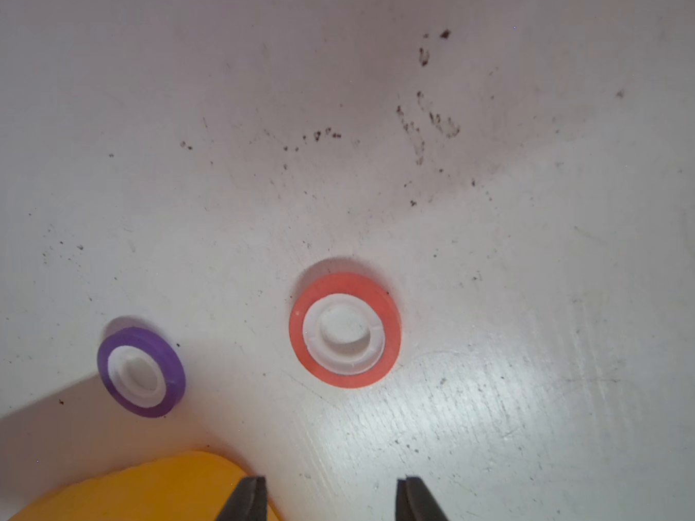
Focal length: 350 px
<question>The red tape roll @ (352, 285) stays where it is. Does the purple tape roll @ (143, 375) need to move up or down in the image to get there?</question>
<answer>Up</answer>
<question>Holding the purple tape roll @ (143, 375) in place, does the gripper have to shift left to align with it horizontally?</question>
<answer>Yes</answer>
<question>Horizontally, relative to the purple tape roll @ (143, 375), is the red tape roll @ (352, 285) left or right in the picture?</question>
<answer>Right</answer>
